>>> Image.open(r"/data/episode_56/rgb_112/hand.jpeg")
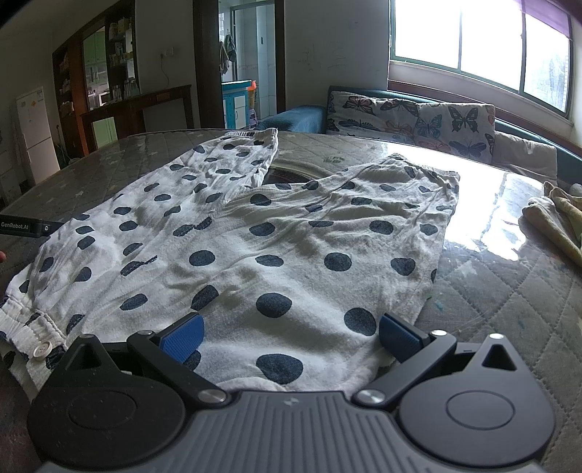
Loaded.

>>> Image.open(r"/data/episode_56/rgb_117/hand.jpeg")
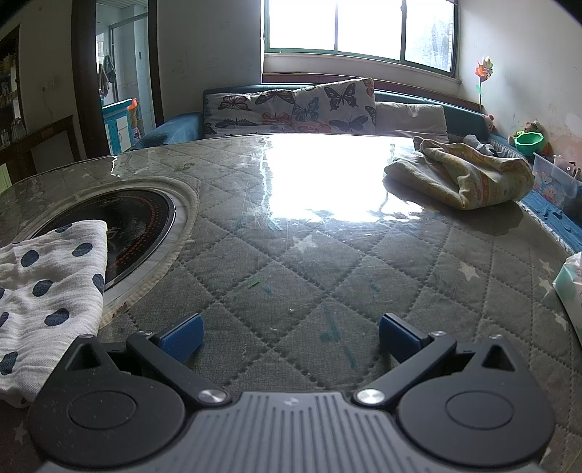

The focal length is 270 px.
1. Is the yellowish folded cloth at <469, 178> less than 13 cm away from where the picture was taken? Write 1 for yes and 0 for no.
0
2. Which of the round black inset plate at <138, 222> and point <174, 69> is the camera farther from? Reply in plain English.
Point <174, 69>, I'd say.
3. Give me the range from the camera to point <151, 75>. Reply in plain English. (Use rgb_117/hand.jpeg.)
About 153.1 cm from the camera.
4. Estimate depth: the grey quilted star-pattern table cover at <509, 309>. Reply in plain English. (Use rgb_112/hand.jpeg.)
Approximately 15.7 cm.
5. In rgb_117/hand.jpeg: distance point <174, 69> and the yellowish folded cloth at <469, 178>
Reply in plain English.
That's roughly 209.7 cm.
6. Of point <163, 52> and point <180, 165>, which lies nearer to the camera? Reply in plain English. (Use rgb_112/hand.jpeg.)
Point <180, 165> is nearer the lens.
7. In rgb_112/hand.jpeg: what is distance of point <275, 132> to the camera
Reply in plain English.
Point <275, 132> sits about 46.3 cm away.
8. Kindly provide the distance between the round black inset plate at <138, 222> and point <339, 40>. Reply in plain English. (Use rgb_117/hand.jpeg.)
Around 275.2 cm.
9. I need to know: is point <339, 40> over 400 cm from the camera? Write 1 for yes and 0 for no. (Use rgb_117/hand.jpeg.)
0
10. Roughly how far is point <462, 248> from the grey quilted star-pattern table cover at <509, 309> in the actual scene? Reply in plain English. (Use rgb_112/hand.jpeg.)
roughly 7.8 cm
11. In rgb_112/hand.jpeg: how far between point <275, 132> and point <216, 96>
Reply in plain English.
About 228.8 cm.
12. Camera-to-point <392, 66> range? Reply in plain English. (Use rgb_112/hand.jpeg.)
I'd say 192.2 cm.
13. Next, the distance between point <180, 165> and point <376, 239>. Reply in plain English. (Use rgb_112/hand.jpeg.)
About 31.9 cm, straight-line.
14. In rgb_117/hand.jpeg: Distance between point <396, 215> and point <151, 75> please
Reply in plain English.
About 216.8 cm apart.
